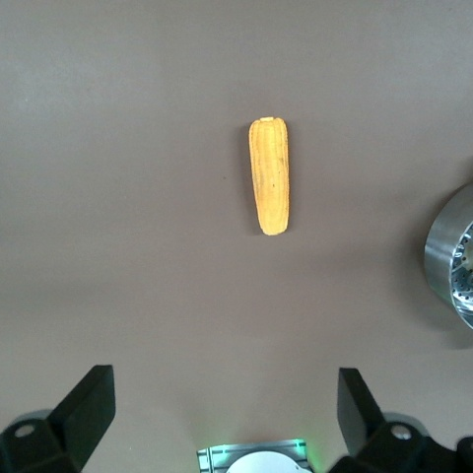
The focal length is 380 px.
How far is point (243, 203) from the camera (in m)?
0.548
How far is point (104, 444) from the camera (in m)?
0.660
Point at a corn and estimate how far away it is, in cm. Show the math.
Location: (268, 132)
Endpoints: (267, 117), (273, 234)
Size in the image = √((273 − 267)² + (234 − 117)²) = 117 px
Real size ≈ 15.5 cm
Depth = focal length × real size ÷ size in the image = 380 × 15.5 ÷ 117 = 50.3 cm
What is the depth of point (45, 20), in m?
0.467
